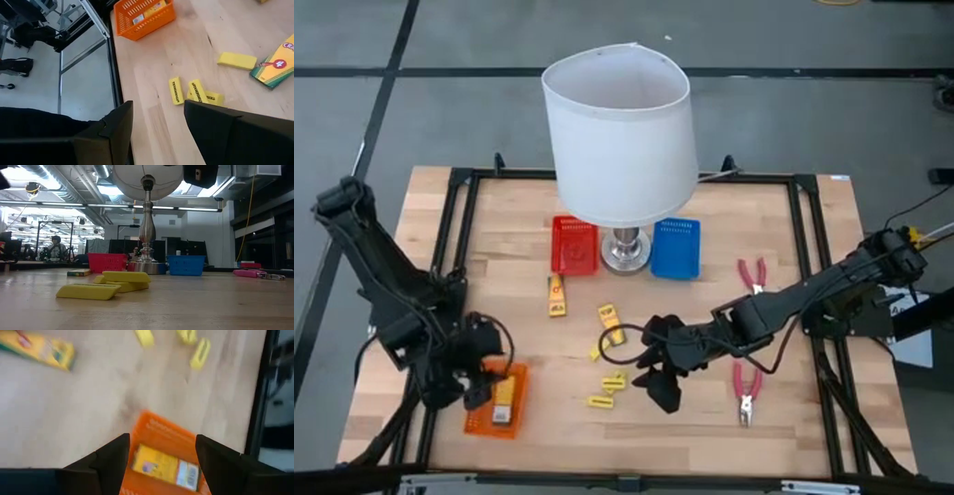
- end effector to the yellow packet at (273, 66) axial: 11.8 centimeters
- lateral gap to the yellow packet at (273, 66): 17.8 centimeters to the right
